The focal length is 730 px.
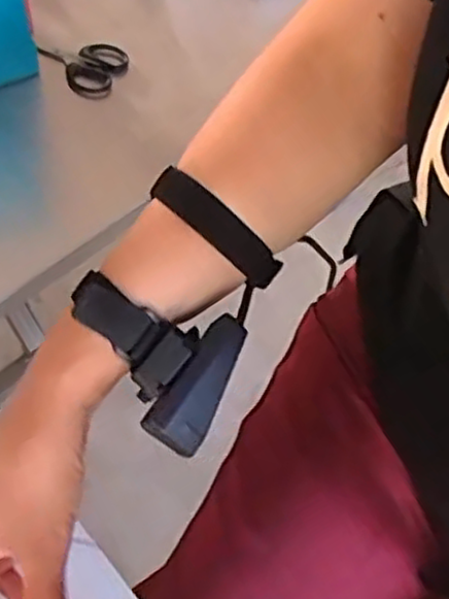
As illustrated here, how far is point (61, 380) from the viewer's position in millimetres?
362

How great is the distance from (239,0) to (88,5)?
7.03 inches

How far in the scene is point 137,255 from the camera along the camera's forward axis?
1.263 feet

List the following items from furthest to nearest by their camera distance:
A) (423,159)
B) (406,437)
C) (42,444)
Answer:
(406,437)
(42,444)
(423,159)

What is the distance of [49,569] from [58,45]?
0.58 m

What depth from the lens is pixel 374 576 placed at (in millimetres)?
484

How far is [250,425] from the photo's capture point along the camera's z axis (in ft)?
1.72

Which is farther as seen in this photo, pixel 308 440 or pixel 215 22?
pixel 215 22

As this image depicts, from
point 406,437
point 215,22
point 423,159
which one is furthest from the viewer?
point 215,22

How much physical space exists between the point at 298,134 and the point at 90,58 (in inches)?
17.44

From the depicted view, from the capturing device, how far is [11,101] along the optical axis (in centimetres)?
72.0

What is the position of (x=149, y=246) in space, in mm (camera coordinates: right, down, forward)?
(-40, -28, 385)

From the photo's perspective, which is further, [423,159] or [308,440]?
[308,440]

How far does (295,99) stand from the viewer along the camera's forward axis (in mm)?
364

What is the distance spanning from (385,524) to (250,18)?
0.57 meters

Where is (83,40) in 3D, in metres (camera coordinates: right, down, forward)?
(-0.156, -0.289, 0.777)

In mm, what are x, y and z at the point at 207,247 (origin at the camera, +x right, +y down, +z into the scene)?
(-9, -28, 387)

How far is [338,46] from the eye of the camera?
0.35m

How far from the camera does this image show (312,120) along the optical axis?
0.37 metres

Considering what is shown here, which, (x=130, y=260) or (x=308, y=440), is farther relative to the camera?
(x=308, y=440)

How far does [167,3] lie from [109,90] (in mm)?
171

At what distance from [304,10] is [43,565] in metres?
0.30

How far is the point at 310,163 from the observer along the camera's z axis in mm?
377
